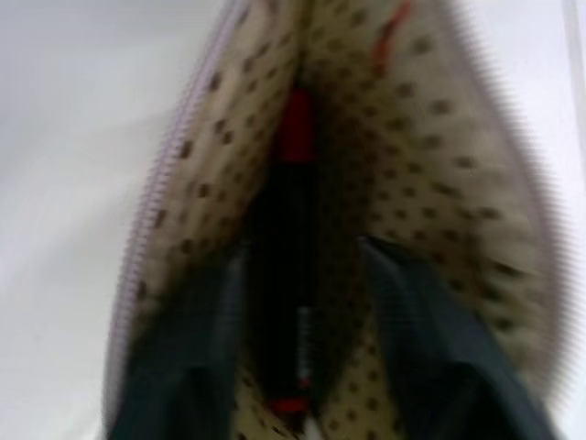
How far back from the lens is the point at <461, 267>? The camera is 8.4 cm from the point at <461, 267>.
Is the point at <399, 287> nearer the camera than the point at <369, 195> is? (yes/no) Yes
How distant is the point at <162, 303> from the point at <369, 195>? Best guess: 6.8 cm.
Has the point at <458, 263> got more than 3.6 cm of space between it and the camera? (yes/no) Yes
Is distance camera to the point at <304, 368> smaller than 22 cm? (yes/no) Yes
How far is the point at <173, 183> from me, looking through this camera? The camera is 7.8 cm from the point at <173, 183>.
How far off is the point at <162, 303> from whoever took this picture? 7.3 cm from the camera.
